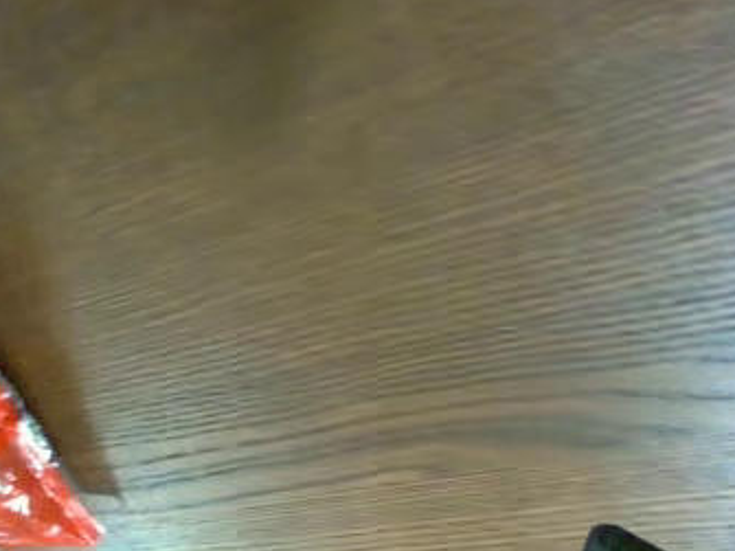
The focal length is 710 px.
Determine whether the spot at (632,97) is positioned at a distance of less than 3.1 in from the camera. no
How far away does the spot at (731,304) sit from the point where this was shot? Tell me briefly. The distance from the camera to the spot at (731,304) is 0.180 m.
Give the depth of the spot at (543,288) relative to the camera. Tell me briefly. The range from the camera to the spot at (543,288) is 0.186 m.
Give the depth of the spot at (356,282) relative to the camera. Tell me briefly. The spot at (356,282) sits 0.193 m from the camera.
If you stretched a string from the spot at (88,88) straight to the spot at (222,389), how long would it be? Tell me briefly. Measured point to point, the spot at (88,88) and the spot at (222,389) are 0.096 m apart.
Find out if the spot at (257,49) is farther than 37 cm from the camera no
